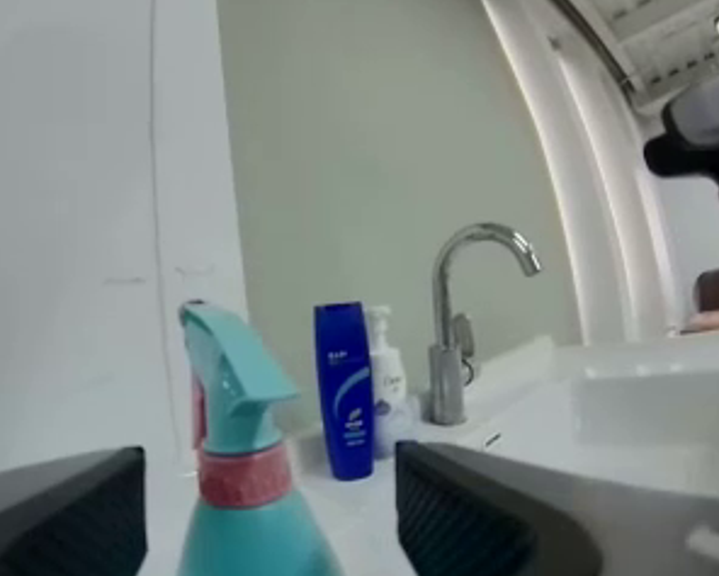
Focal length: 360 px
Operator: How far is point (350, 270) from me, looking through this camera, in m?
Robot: 0.676 m.
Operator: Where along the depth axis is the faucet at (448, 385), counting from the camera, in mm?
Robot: 502 mm.
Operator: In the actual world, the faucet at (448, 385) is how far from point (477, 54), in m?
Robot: 1.353 m.
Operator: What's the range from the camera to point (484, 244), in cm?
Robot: 100.6 cm.
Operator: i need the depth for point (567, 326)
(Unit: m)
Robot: 1.320 m.
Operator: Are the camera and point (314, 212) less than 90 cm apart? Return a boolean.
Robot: True
